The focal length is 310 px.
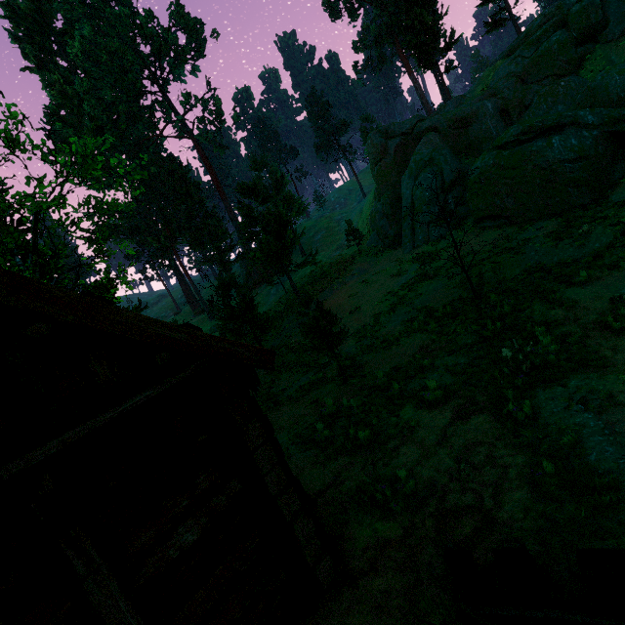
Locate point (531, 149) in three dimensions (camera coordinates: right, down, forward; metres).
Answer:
(11.47, -8.50, 16.34)

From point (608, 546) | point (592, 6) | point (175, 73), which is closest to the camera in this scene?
point (608, 546)

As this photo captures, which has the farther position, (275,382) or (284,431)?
(275,382)

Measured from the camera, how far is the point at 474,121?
2636 centimetres

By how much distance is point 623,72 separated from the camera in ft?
53.5

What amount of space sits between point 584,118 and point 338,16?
167 ft

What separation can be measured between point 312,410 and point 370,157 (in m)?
30.3

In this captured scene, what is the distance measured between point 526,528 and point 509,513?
0.30 meters

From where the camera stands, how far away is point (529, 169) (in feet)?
54.6

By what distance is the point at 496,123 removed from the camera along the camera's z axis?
2495cm

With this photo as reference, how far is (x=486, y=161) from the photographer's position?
1880 cm

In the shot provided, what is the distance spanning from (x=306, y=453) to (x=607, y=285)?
991 centimetres

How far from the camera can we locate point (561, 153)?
1525 centimetres

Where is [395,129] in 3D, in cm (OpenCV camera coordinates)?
(836, -1854, 3164)

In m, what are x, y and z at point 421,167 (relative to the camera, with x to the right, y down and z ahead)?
(9.27, -12.34, 26.59)

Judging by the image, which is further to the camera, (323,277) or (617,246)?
(323,277)

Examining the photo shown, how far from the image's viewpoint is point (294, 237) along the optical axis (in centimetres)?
2647

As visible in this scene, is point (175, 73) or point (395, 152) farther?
point (175, 73)

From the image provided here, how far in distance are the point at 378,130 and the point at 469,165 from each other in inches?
425

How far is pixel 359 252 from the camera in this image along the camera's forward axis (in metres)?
30.7

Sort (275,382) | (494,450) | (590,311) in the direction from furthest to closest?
(275,382)
(590,311)
(494,450)

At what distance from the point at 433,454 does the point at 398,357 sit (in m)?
5.72

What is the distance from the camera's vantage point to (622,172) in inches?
608
